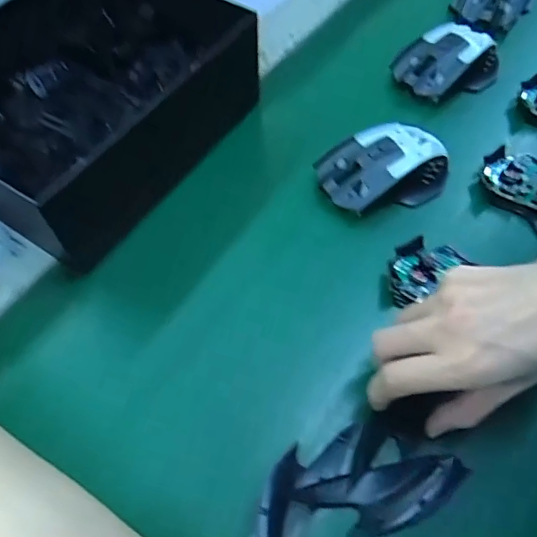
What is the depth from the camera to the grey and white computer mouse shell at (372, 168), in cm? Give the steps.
Edges: (315, 176), (448, 157)
Physical size across the view ≈ 10.7 cm
Size in pixels = √((448 - 315)² + (176 - 157)²) = 134 px
Focal length ≈ 490 px
Distance from the camera = focal length × physical size / size in pixels = 490 × 10.7 / 134 = 39.1 cm
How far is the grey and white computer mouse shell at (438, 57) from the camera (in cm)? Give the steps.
Edges: (390, 65), (499, 64)
Physical size across the view ≈ 10.2 cm
Size in pixels = √((499 - 390)² + (65 - 64)²) = 109 px
Distance from the camera = focal length × physical size / size in pixels = 490 × 10.2 / 109 = 45.9 cm
